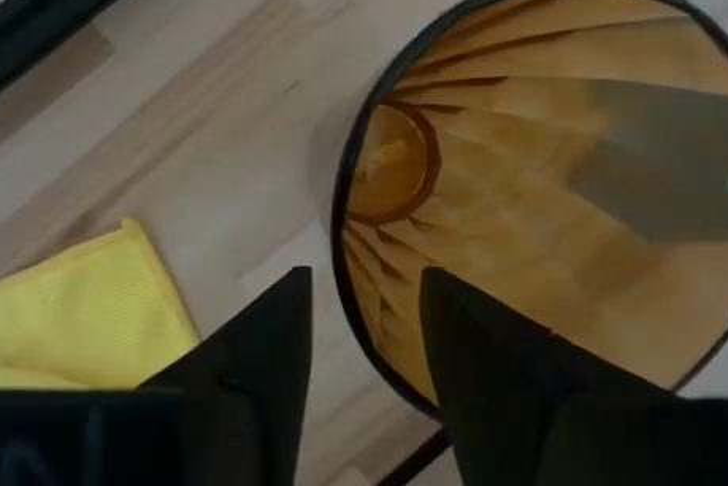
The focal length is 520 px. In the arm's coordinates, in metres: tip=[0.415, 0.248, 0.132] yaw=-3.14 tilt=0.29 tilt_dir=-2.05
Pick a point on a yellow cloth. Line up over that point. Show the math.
Yellow cloth: pixel (75, 326)
Where the gripper would land: (302, 219)
Gap right in the image: about -0.107 m
Gap up in the image: about -0.049 m
Image right, in the arm's axes = (cos(yaw), sin(yaw)) = (cos(-3.14), sin(-3.14)) = (-1.000, -0.002)
Image up, in the arm's axes = (-sin(yaw), cos(yaw)) = (0.002, -1.000)
Move = gap right * image right + gap up * image up = -0.107 * (-1.000, -0.002) + (-0.049) * (0.002, -1.000) = (0.107, 0.049) m
Goal = tip + move = (0.415, 0.248) + (0.107, 0.049) = (0.522, 0.297) m
Distance to move = sqrt(0.107^2 + 0.049^2) = 0.118 m
Lined up before the move (within 0.02 m)? 0.118 >= 0.02, so no
